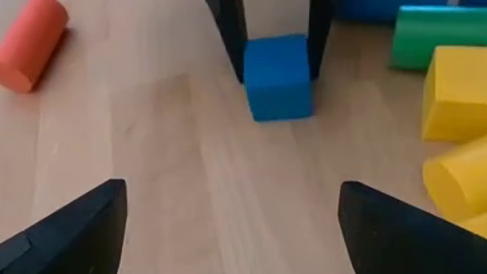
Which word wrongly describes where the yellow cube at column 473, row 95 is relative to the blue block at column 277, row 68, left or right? left
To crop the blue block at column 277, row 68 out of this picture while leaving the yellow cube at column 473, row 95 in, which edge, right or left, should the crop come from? left
